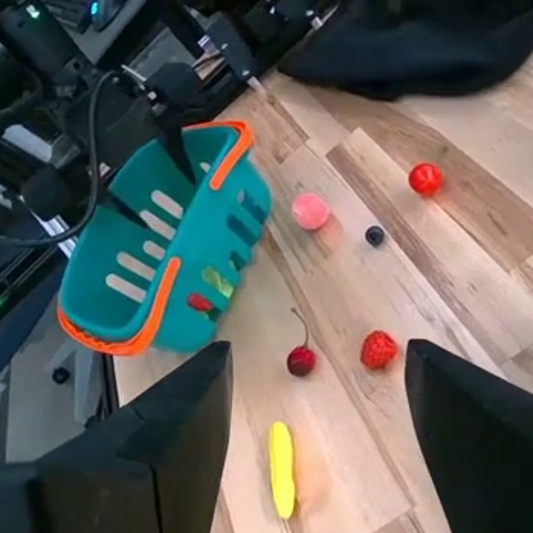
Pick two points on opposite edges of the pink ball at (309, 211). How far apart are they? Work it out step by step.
Real span ≈ 3.5 cm
Opposite edges: (296, 198), (323, 225)
Span in pixels = √((323 - 296)² + (225 - 198)²) = 38 px
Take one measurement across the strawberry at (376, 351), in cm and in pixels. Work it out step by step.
Real span ≈ 2.7 cm
Opposite edges: (363, 365), (390, 338)
Span in pixels = √((390 - 363)² + (365 - 338)²) = 38 px
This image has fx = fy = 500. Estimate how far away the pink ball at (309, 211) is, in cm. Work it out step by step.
Depth = focal length · real span / span in pixels = 500 · 3.5 / 38 = 46.1 cm
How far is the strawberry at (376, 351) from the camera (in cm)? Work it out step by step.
Depth = focal length · real span / span in pixels = 500 · 2.7 / 38 = 35.5 cm
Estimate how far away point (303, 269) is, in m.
0.45
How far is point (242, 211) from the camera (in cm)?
45.7
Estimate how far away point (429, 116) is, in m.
0.44
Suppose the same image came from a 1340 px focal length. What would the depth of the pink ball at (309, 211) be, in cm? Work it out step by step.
Depth = focal length · real span / span in pixels = 1340 · 3.5 / 38 = 123.4 cm
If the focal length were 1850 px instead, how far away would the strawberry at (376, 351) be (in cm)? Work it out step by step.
Depth = focal length · real span / span in pixels = 1850 · 2.7 / 38 = 131.4 cm
